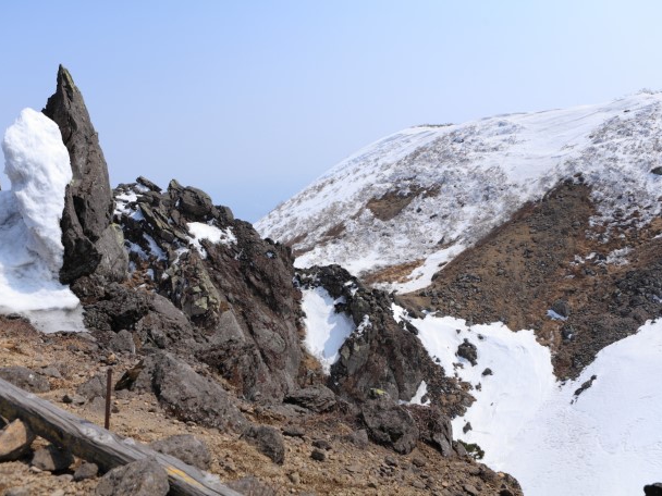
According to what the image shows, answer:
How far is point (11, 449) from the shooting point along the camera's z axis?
666cm

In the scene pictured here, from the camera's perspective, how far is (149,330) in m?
16.7

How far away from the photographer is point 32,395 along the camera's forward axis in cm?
747

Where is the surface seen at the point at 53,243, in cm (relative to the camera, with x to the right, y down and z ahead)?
(-866, -15, 1628)

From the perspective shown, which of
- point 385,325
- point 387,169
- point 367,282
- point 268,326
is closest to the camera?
point 268,326

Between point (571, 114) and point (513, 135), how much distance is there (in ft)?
32.0

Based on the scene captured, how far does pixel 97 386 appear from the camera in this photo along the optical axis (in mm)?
10594

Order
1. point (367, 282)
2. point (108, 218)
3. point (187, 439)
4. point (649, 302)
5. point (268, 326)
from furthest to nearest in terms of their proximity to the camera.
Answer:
point (367, 282), point (649, 302), point (268, 326), point (108, 218), point (187, 439)

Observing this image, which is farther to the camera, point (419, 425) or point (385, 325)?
point (385, 325)

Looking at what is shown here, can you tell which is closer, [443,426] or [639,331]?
[443,426]

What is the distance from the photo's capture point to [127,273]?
2020cm

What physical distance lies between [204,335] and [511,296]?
30.0 metres

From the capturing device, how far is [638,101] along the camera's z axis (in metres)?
70.7

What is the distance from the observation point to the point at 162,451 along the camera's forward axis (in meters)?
7.59

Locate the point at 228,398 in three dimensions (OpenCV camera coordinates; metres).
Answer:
(-2.26, 3.32, 11.45)

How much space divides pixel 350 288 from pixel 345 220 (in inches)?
1368

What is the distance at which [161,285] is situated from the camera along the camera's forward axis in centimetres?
2106

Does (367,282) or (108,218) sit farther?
(367,282)

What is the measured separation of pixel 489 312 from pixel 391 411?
91.8ft

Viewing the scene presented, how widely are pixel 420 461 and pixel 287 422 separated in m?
3.38

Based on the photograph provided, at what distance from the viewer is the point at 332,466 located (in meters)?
10.1

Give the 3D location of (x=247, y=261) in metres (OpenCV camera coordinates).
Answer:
(-4.31, 0.71, 26.95)

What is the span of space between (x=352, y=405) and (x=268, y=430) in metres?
6.90
